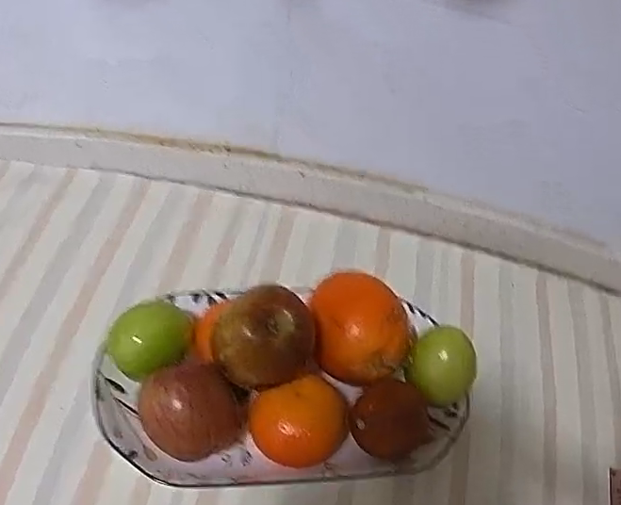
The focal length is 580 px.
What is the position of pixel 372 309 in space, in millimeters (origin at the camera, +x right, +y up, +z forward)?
(43, -38, 394)

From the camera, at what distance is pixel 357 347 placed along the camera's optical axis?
0.386 metres

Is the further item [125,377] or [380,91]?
[380,91]

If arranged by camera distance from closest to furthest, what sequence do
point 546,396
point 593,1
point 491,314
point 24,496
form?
point 24,496 → point 593,1 → point 546,396 → point 491,314

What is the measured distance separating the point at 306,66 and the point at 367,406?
279mm

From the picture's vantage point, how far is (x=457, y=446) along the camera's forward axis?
1.387ft

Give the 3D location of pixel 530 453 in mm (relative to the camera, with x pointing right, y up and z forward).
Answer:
(184, -154, 428)

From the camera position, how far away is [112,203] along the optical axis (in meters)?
0.539

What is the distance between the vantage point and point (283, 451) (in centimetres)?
35.6

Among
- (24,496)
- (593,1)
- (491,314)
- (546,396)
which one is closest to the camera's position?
(24,496)

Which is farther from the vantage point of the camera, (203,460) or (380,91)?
(380,91)

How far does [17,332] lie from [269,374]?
0.232 metres

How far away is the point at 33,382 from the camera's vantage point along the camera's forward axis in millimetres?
402

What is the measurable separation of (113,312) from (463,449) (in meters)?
0.304

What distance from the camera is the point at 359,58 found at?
459 millimetres

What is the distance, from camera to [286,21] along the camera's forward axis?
442mm

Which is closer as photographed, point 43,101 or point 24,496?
point 24,496

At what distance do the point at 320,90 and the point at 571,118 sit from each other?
0.711 feet

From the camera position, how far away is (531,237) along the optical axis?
1.811 feet

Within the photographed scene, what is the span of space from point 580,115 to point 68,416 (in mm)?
485

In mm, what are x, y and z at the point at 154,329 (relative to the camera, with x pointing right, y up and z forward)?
(-106, -51, 379)

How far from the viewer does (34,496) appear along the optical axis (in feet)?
1.124

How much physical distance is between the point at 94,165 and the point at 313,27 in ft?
0.876
